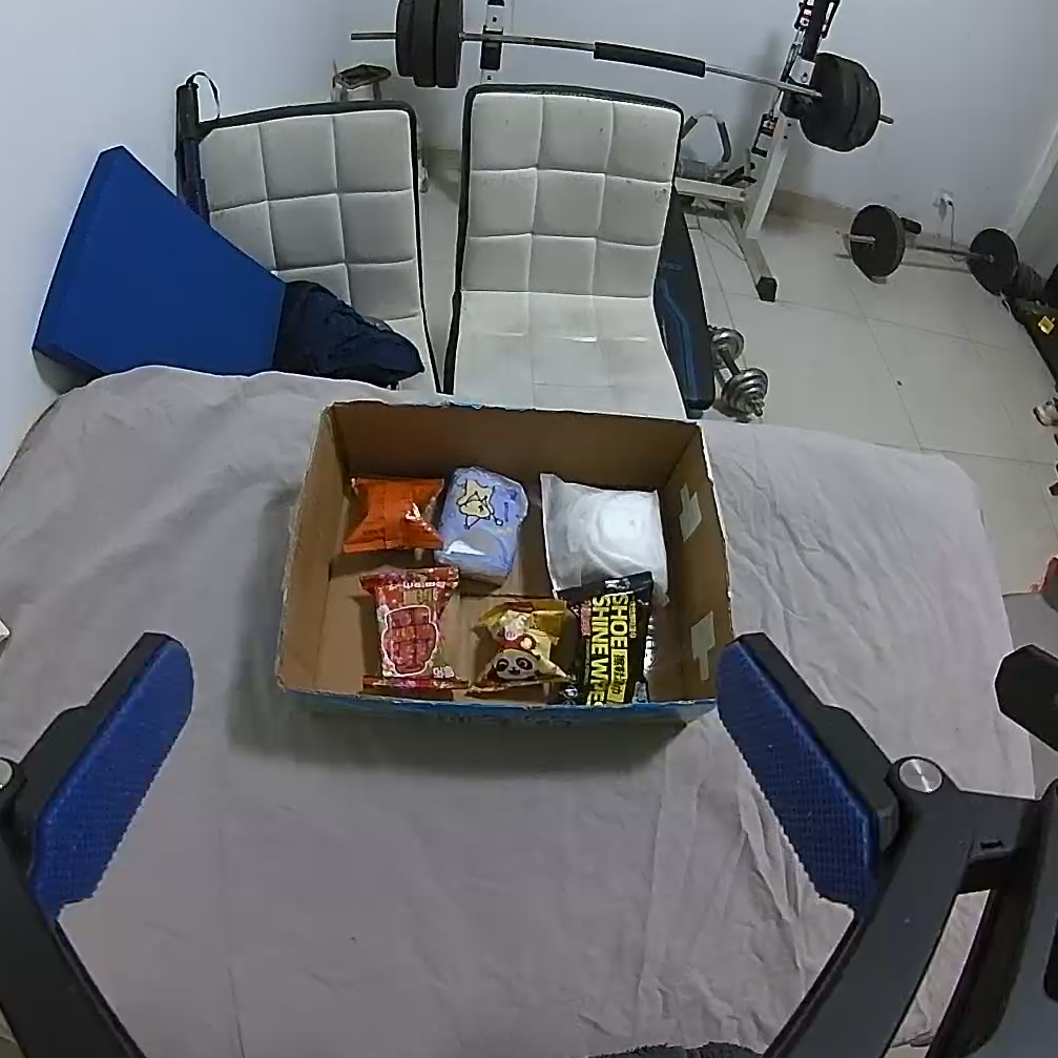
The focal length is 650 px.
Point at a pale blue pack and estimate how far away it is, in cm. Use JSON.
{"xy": [481, 522], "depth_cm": 56.3}
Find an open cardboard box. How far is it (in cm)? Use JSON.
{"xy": [700, 536], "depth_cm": 52.5}
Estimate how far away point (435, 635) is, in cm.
50.8
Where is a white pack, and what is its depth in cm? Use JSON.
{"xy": [605, 531], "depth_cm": 53.4}
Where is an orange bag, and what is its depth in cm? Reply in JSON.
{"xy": [390, 515], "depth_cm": 55.2}
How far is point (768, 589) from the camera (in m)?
0.570
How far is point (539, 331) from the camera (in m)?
1.191
